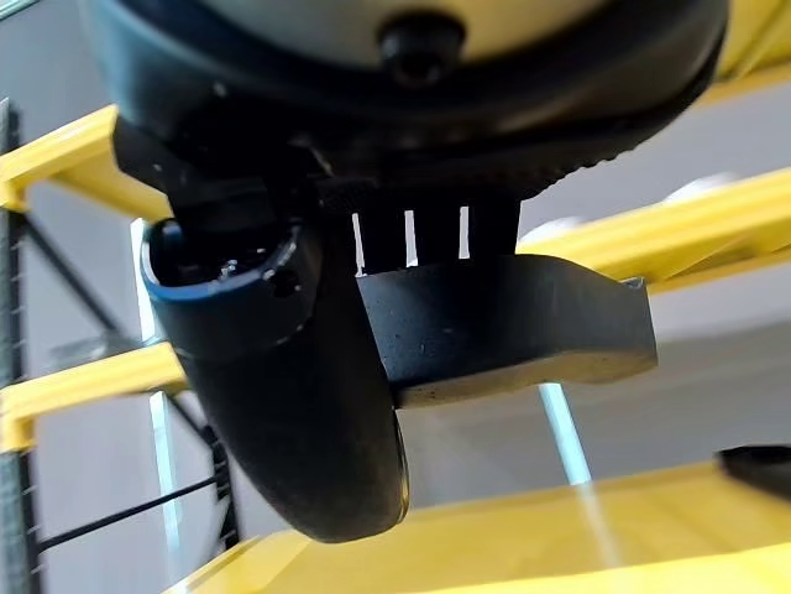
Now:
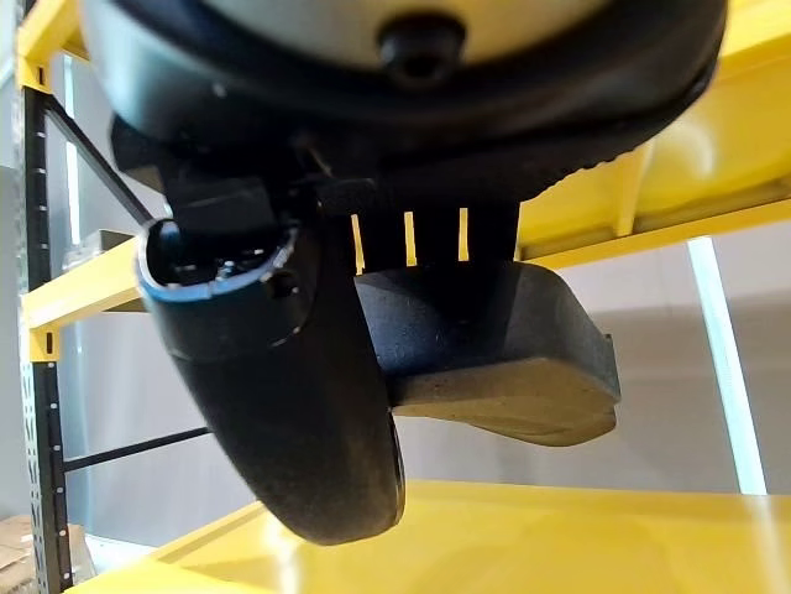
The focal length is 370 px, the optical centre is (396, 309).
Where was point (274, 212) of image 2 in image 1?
on the gripper
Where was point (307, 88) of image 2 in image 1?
on the gripper
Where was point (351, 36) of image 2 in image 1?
on the gripper
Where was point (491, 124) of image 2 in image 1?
on the gripper
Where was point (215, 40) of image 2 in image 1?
on the gripper
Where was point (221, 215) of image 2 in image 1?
on the gripper
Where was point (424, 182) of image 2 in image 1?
on the gripper
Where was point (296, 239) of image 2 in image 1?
on the gripper
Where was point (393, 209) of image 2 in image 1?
on the gripper
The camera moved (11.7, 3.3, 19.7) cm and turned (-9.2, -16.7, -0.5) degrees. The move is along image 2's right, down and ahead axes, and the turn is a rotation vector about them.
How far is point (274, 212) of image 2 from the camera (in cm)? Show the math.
Same point in image 1: it moves with the camera, so can't triangulate
Depth ≈ 5.6 cm
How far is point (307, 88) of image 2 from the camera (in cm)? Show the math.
Same point in image 1: it moves with the camera, so can't triangulate
Depth ≈ 4.5 cm
